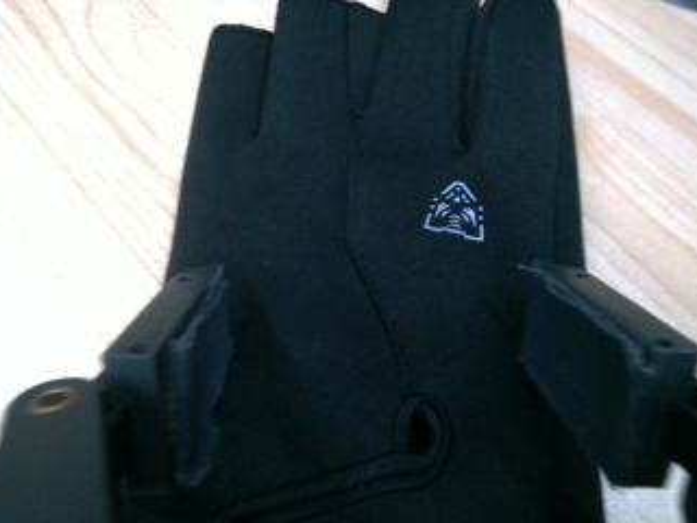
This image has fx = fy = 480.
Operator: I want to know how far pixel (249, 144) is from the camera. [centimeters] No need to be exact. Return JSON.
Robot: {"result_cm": 11}
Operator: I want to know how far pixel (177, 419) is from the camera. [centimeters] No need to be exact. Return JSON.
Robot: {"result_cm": 6}
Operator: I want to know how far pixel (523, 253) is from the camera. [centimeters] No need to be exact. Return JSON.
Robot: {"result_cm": 10}
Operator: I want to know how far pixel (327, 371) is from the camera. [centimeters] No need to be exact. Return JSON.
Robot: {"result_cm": 9}
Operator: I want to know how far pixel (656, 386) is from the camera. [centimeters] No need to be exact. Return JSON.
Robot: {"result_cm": 6}
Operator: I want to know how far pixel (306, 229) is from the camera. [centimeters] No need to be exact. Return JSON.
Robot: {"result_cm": 10}
